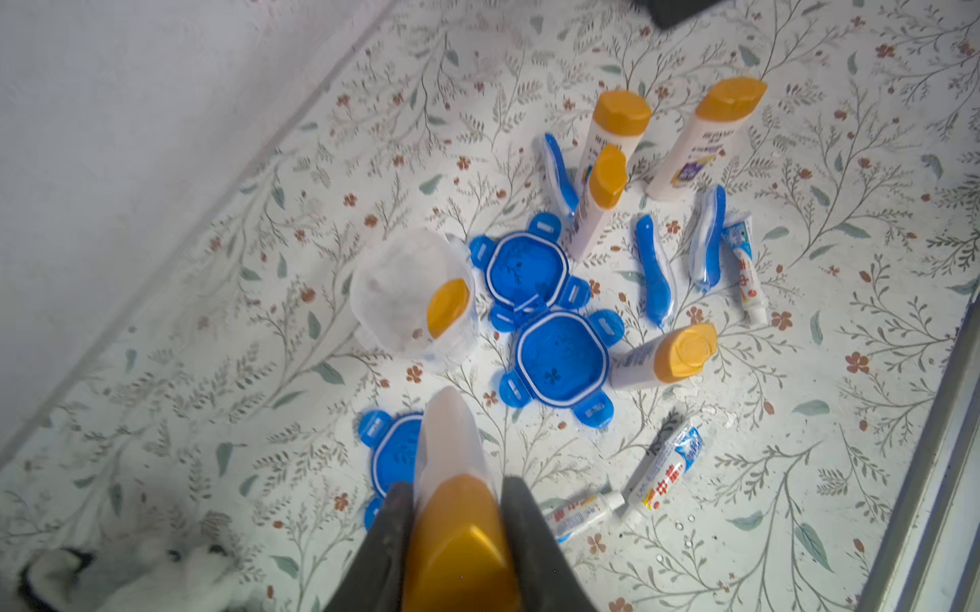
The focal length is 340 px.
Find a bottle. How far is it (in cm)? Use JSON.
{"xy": [730, 103], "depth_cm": 25.8}
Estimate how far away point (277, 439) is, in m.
0.35
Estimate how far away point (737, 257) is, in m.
0.32
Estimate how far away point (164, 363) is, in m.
0.39
